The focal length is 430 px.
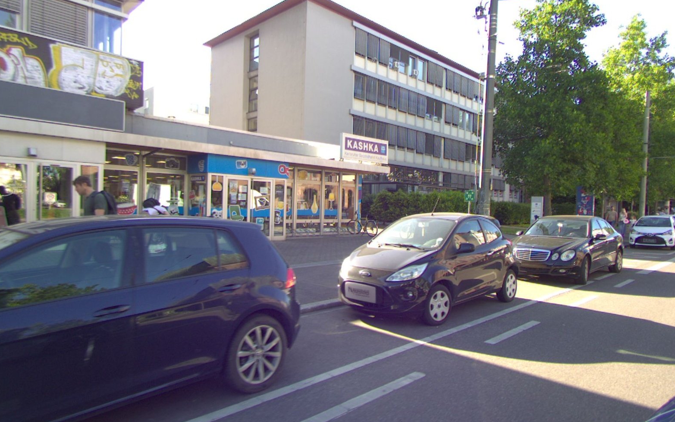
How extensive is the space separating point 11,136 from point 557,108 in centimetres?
2325

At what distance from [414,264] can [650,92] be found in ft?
128

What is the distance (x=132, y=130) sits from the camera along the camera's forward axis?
12711mm

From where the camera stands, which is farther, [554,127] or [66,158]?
[554,127]

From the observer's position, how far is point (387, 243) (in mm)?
6607

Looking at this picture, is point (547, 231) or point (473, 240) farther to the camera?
point (547, 231)

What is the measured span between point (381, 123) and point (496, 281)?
30.0 m

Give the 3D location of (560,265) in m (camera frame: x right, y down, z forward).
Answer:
(4.77, 1.12, 9.44)

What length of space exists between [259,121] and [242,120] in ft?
8.24

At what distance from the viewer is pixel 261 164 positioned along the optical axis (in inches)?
573

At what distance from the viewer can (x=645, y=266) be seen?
487 inches

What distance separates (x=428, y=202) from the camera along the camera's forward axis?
22.6 m

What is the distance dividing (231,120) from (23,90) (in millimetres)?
27269

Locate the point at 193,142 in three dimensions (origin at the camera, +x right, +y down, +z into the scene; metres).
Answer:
(-4.29, -1.95, 12.50)

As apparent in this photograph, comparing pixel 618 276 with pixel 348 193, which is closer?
pixel 618 276

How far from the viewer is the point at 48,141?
10048 millimetres

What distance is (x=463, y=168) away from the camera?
149ft

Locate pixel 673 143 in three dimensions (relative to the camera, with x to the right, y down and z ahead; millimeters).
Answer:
(25964, -5014, 34617)

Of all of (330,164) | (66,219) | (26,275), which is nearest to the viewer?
(66,219)

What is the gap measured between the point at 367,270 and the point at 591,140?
66.7 feet

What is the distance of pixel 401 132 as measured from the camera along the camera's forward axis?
1489 inches

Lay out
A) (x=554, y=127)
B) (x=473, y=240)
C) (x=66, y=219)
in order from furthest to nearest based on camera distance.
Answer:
(x=554, y=127) > (x=473, y=240) > (x=66, y=219)

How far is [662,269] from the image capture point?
11.8 m
